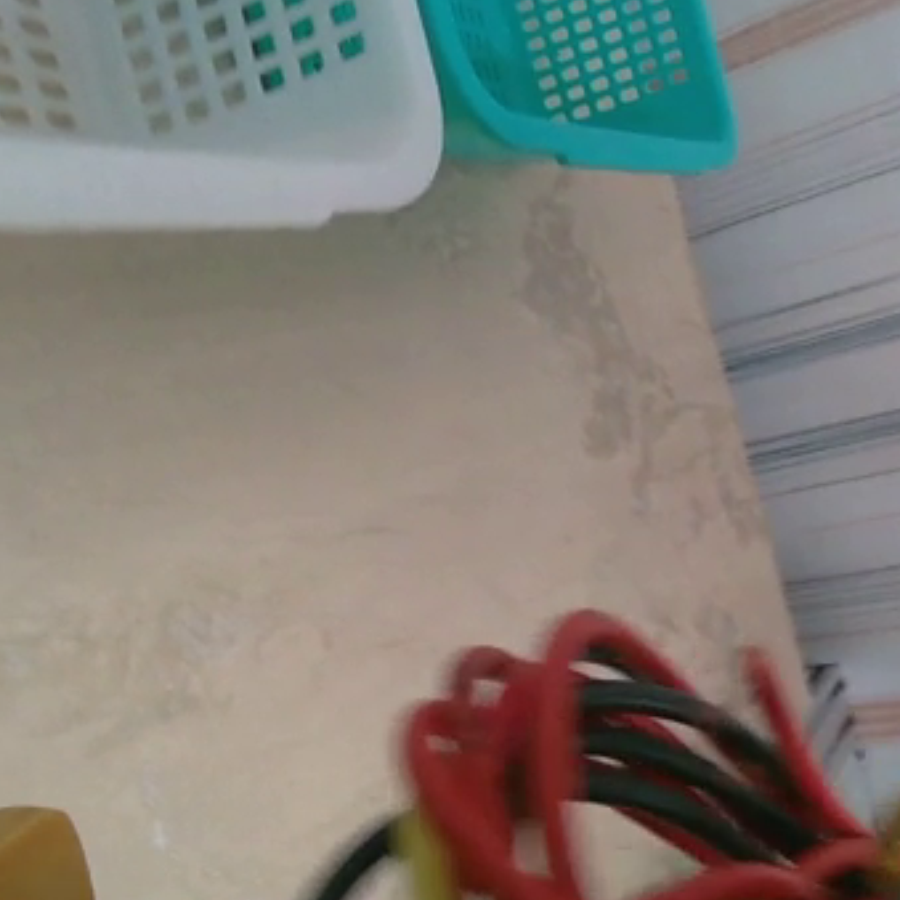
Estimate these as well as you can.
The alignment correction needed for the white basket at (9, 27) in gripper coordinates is 17.0cm left and 5.4cm up.
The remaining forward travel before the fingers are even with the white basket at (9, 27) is 25.6cm.
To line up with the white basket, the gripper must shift left.
